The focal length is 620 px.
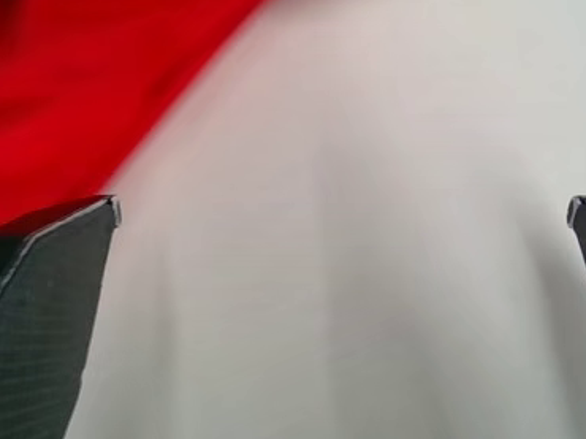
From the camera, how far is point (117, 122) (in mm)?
151

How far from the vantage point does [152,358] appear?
0.430 ft

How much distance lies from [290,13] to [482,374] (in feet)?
0.322

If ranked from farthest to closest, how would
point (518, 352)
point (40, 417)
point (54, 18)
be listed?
point (54, 18)
point (518, 352)
point (40, 417)

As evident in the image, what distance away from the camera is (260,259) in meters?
0.134

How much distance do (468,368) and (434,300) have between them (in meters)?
0.014

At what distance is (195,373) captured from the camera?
0.417ft

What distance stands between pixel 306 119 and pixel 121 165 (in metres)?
0.046

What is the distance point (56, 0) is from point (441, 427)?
0.132 m

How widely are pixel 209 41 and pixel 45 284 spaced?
9.4cm

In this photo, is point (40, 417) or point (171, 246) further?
point (171, 246)

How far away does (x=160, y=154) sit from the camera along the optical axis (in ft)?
0.496

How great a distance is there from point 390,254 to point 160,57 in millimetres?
76

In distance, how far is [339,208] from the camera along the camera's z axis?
5.26 inches

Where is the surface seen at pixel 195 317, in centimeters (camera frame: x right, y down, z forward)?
(-2.0, 2.0, 13.3)

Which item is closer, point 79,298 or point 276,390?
point 79,298

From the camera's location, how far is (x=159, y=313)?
0.444 ft

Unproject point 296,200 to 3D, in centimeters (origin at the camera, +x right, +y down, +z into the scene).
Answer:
(0.1, -0.4, 13.8)

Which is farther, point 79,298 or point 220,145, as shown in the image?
point 220,145

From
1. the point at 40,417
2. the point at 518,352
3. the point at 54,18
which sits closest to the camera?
the point at 40,417

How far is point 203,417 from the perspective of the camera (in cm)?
12.3

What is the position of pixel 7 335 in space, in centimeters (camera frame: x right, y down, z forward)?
(-3.0, 1.2, 6.6)

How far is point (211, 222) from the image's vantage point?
0.141 meters
